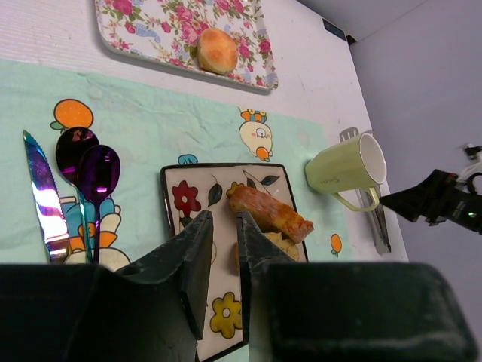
<question>What's the z-distance of the tan-golden wedge from the camera?</question>
<answer>36.3 centimetres</answer>
<question>How wide must the gripper open to fit around the peach-coloured round fruit?</question>
<answer>6.2 centimetres</answer>
<question>Which of the pale green cup and the patterned square plate is at the greater distance from the camera?</question>
<answer>The pale green cup</answer>
